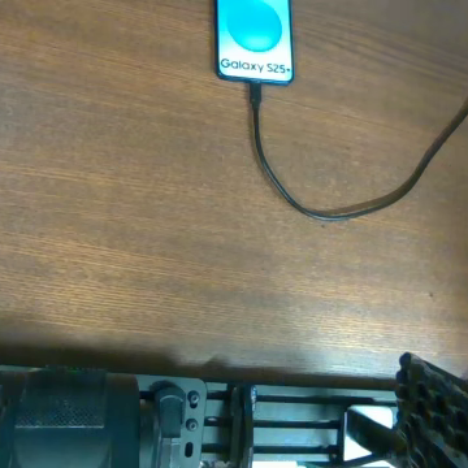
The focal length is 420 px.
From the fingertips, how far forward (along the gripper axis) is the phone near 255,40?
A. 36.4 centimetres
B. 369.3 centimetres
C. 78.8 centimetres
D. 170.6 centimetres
A. 36.4 centimetres
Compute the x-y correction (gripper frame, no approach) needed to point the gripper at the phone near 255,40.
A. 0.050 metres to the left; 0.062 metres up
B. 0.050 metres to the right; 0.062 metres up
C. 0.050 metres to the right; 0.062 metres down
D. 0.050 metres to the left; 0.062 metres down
B. 0.050 metres to the right; 0.062 metres up
